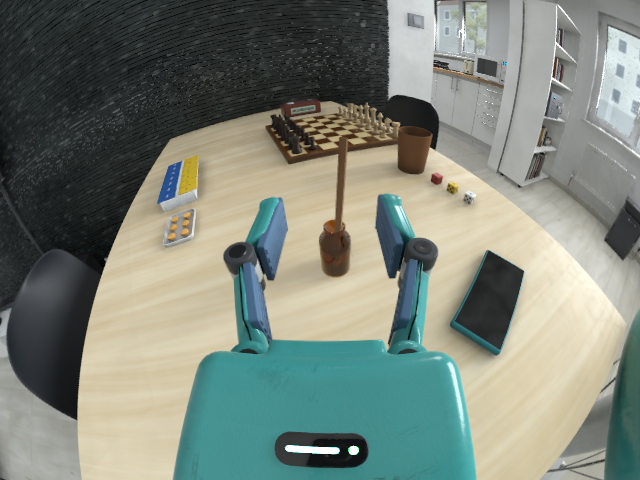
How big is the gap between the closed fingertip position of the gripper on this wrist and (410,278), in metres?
0.061

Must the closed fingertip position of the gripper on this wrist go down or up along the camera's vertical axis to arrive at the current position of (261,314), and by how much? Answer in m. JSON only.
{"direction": "down", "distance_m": 0.036}

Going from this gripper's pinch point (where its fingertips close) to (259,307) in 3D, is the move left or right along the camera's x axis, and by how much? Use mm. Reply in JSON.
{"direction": "left", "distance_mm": 28}

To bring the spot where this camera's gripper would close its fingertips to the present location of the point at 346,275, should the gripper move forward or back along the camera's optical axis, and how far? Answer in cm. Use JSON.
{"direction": "forward", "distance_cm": 15.6}

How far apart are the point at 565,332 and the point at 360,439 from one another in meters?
0.353

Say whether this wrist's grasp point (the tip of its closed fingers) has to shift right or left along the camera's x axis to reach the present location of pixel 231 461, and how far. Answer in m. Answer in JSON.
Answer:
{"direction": "left", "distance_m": 0.025}

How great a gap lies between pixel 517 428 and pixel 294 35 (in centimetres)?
134.1

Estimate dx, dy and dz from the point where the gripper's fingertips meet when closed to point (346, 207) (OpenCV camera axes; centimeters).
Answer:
(3.7, -4.4, 25.7)

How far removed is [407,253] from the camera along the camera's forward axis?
9.8 cm

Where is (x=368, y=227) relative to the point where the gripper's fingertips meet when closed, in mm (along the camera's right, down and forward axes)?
(66, -10, 218)

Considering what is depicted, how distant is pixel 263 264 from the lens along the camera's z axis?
114 millimetres

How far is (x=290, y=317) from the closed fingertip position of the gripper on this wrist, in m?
0.156

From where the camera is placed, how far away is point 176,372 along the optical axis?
0.204m

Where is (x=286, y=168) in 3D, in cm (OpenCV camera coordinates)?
(-7.4, -15.8, 51.6)

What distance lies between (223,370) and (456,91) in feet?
11.390

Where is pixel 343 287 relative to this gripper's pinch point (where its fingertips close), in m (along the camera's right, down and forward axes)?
(0.022, 0.065, 0.143)

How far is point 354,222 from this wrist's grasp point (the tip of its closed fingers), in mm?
233

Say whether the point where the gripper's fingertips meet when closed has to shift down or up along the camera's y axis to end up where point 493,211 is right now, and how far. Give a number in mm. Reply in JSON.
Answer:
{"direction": "up", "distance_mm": 44}

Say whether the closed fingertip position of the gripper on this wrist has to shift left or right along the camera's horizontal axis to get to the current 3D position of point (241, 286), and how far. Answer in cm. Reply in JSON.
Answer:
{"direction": "left", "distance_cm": 3.7}

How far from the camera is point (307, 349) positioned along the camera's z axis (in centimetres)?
6.0
